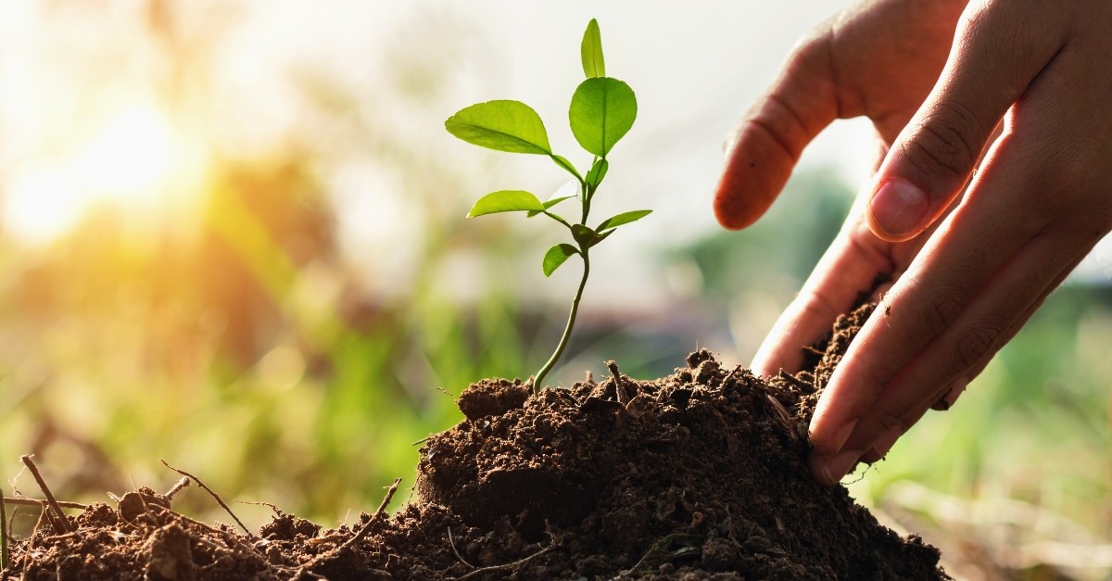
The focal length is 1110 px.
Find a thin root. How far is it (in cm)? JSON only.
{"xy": [505, 564], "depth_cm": 32.7}
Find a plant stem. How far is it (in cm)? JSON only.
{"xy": [568, 326], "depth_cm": 38.5}
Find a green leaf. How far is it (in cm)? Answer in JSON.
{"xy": [500, 127], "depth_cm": 37.2}
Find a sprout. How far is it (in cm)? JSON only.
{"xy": [530, 136], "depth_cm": 37.4}
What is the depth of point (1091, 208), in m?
0.37
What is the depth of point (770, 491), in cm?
36.5
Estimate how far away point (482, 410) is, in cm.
39.1
